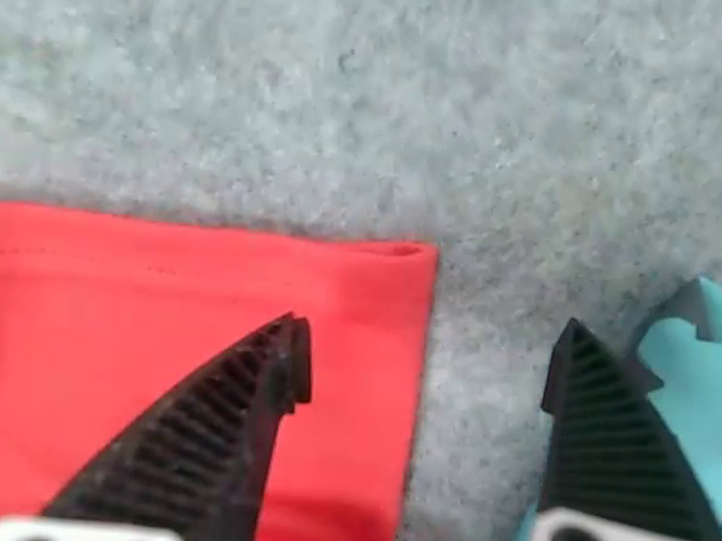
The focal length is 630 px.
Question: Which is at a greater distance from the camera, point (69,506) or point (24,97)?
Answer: Point (24,97).

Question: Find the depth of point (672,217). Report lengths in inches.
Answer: 5.2 inches.

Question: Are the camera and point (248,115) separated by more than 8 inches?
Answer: No.

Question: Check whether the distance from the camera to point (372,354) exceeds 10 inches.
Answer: No.

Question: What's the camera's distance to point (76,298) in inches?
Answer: 5.4 inches.

